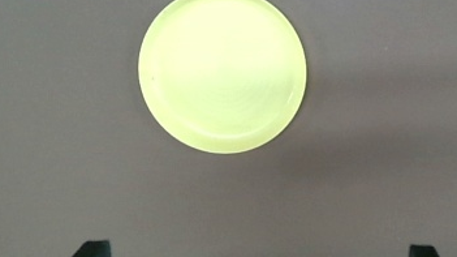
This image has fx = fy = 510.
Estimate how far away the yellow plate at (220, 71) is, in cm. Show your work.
Real size ≈ 18.8 cm
Edges: (138, 70), (306, 70)
Size in pixels = 306 - 138 = 168 px
Depth = focal length * real size / size in pixels = 510 * 18.8 / 168 = 57.1 cm
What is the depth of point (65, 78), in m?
0.580
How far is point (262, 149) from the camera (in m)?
0.584
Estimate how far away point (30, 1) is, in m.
0.567
